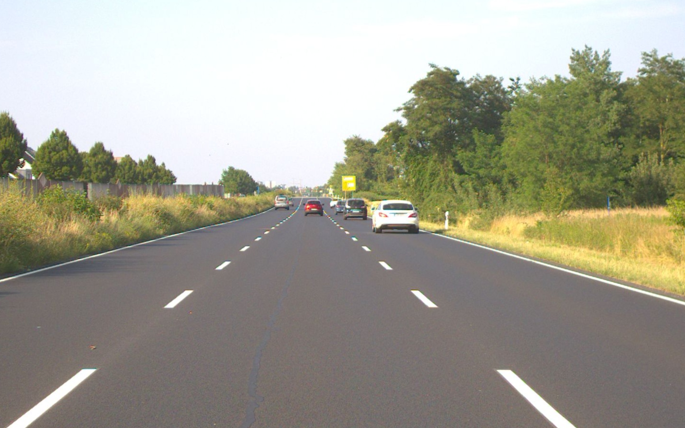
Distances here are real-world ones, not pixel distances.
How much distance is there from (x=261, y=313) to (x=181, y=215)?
51318 millimetres

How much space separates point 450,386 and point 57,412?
3.37 m

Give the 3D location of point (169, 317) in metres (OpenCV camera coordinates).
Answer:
(-2.14, 1.26, 20.24)

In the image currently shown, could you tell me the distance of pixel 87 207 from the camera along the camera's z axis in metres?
47.0

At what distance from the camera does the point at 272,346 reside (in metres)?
16.6

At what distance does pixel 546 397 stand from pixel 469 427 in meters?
1.65

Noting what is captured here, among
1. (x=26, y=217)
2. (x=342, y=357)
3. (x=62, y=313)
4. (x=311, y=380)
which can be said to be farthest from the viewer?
(x=26, y=217)

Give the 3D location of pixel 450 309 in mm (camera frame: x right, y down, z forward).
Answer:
(1436, 1261, 21799)

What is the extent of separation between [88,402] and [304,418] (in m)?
1.80

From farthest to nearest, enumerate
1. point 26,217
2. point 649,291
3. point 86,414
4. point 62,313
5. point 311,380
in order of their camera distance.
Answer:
1. point 26,217
2. point 649,291
3. point 62,313
4. point 311,380
5. point 86,414

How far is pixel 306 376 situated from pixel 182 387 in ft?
3.93

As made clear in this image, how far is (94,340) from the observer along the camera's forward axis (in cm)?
1730

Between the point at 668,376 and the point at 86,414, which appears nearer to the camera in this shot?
the point at 86,414

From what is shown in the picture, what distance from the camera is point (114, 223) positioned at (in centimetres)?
4727

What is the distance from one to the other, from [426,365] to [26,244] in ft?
69.4

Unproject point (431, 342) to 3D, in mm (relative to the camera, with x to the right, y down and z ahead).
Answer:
(914, 1311, 16816)

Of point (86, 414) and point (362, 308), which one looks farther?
point (362, 308)

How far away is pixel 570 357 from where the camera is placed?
15.7 metres

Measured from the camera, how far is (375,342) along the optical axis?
55.0 feet

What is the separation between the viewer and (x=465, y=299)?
24094mm

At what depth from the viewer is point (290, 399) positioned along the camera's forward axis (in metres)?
12.4

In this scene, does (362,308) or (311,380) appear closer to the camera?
(311,380)

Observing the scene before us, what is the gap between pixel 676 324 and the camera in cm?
1961
